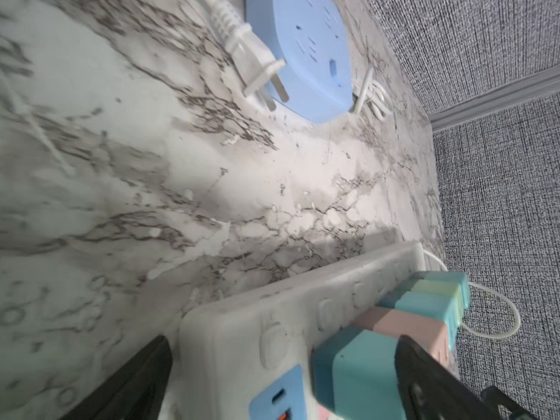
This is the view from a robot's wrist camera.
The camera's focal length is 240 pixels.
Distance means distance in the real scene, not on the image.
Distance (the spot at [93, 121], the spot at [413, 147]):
48.2 centimeters
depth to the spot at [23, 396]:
6.6 centimeters
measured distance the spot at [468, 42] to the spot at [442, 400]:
61.8 centimeters
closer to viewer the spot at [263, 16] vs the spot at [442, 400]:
the spot at [442, 400]
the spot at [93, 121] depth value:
8.7 centimeters
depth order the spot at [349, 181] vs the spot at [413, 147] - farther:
the spot at [413, 147]
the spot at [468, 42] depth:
46.0 centimeters
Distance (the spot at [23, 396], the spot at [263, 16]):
18.6 centimeters
